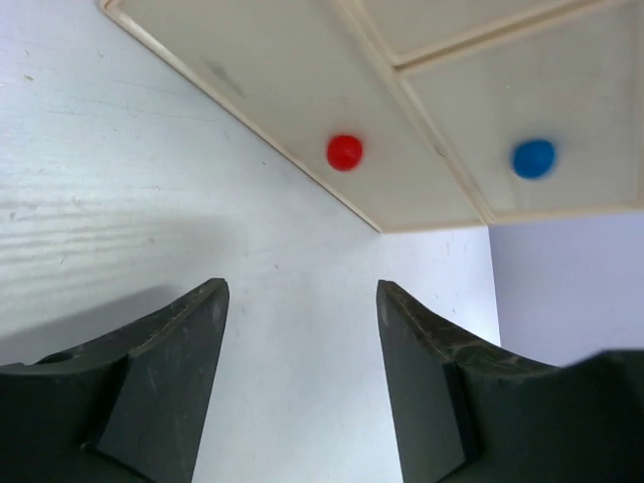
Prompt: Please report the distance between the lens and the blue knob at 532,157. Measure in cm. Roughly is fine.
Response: The blue knob at 532,157 lies at roughly 18 cm from the camera.

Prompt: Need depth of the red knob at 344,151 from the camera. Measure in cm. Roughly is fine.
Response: Seen from the camera, the red knob at 344,151 lies at a depth of 20 cm.

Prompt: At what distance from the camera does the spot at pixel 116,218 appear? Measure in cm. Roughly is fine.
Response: Looking through the camera, the spot at pixel 116,218 is about 15 cm away.

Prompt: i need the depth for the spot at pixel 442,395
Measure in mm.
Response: From the viewpoint of this photo, the spot at pixel 442,395 is 74 mm away.

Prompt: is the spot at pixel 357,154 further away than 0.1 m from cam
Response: Yes

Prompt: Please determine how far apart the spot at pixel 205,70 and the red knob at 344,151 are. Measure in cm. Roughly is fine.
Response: The vector from the spot at pixel 205,70 to the red knob at 344,151 has a length of 7 cm.

